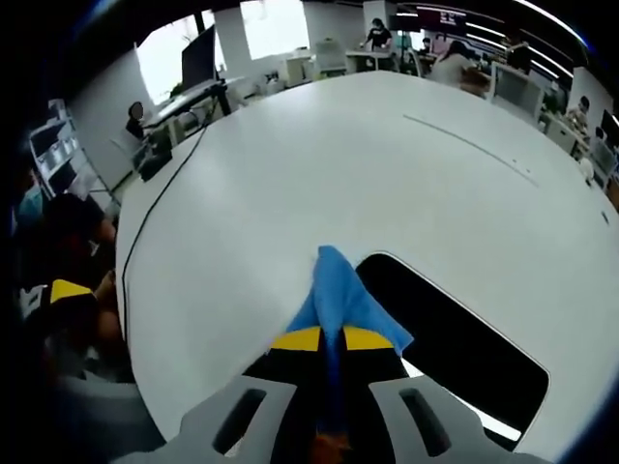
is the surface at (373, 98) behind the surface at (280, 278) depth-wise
yep
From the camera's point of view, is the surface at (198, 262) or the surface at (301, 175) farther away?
surface at (301, 175)
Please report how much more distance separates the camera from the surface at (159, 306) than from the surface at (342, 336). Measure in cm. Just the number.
5.7
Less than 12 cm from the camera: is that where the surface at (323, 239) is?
nope
